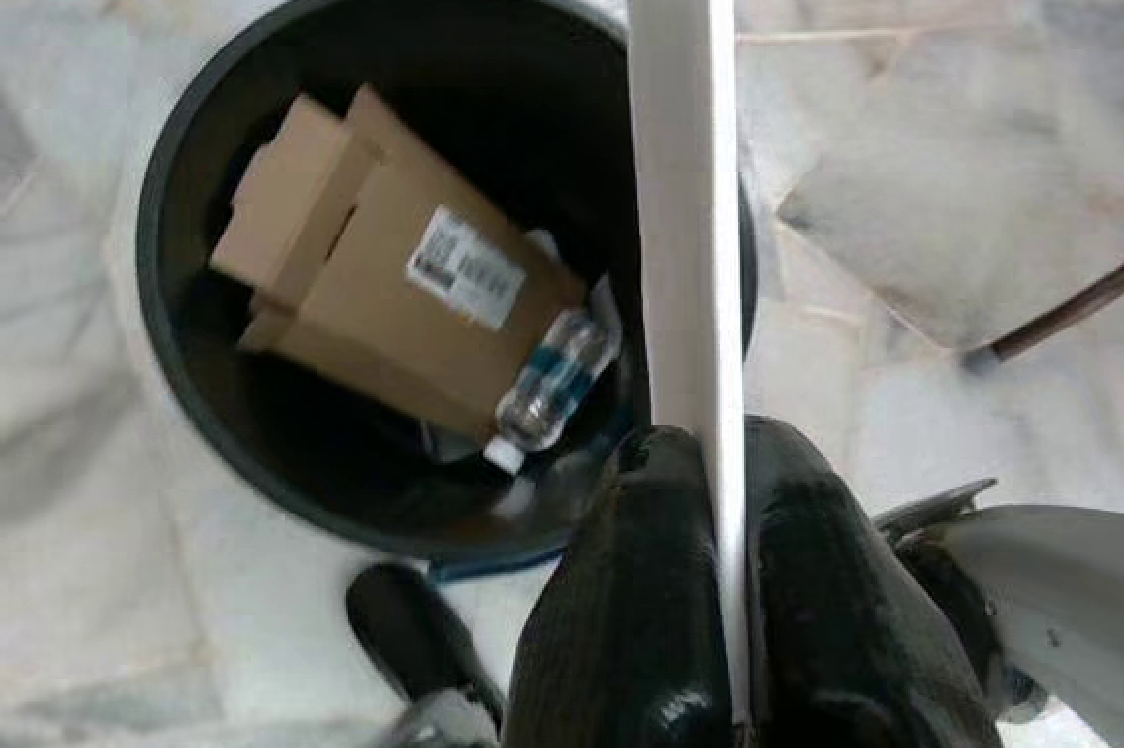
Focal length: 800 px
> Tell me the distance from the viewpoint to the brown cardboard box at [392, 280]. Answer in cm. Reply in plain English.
The brown cardboard box at [392, 280] is at a depth of 48.3 cm.
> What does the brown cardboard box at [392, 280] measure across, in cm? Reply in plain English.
The width across the brown cardboard box at [392, 280] works out to 15.2 cm.
